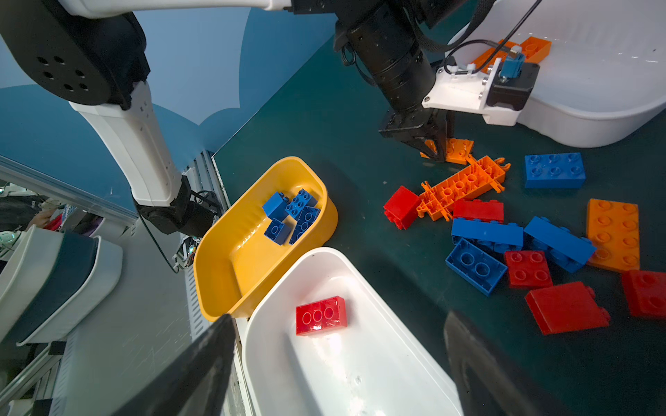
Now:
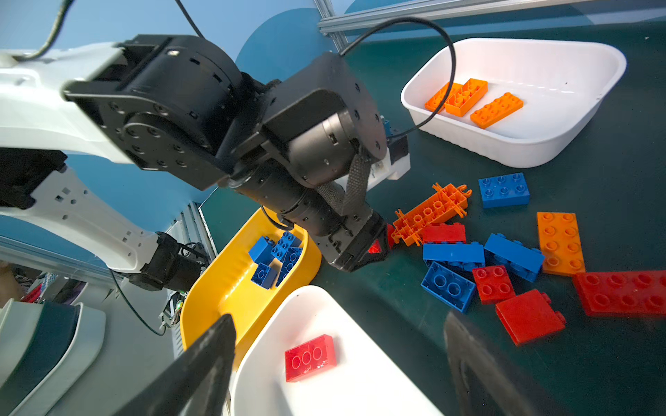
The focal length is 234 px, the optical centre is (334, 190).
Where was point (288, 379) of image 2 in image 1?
[298, 332]
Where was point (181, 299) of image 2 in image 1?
[194, 243]
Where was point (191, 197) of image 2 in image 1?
[204, 145]
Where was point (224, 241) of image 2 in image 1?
[238, 192]
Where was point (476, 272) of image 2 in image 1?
[510, 255]
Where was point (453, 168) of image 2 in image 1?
[494, 140]
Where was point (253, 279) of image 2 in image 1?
[266, 233]
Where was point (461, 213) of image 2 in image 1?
[498, 189]
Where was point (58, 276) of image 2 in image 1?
[77, 209]
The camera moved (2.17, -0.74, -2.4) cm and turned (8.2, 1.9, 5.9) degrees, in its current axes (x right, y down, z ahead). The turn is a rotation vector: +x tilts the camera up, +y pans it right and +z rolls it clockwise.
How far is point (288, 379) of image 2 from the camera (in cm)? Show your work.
Same point in image 1: (298, 332)
Lens distortion: small, but non-square pixels can throw off triangulation
Estimated depth ≈ 28.8 cm
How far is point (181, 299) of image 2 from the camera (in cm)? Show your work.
Same point in image 1: (194, 243)
Lens distortion: small, but non-square pixels can throw off triangulation
Estimated depth ≈ 51.1 cm
